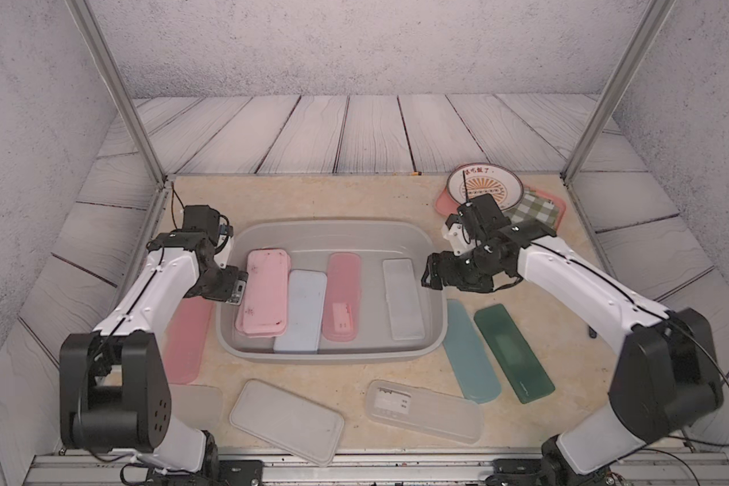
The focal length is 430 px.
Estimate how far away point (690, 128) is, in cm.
84.0
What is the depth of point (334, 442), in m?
0.766
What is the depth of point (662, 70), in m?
0.918
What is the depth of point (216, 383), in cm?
86.4
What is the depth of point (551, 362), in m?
0.900
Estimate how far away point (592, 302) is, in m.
0.511
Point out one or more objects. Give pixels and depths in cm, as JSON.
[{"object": "dark green pencil case", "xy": [531, 383], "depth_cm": 83.9}, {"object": "grey flat pencil case", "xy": [312, 430], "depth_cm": 78.2}]
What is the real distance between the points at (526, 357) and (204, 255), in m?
0.667
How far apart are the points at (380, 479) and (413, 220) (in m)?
0.595
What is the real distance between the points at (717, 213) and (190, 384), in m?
1.042
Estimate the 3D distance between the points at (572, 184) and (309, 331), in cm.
88.7
